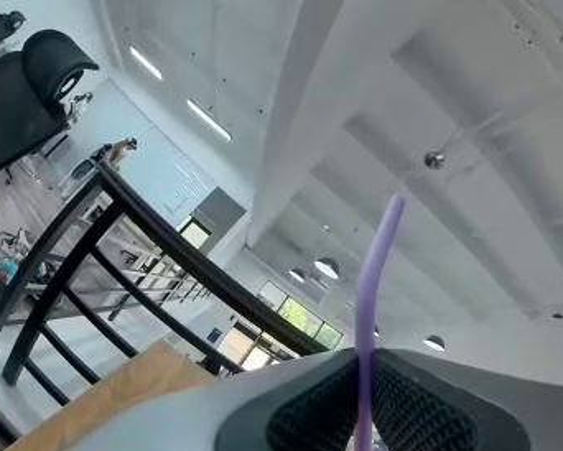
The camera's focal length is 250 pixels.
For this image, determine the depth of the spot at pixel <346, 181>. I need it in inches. approximately 190.3in
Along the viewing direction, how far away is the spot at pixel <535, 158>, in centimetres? approximately 182.7cm
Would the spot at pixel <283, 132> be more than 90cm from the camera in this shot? yep
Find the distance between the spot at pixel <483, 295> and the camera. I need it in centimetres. approximately 425.4cm
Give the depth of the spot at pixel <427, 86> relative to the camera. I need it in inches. approximately 90.7in
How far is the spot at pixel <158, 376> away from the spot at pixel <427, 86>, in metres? approximately 3.245m
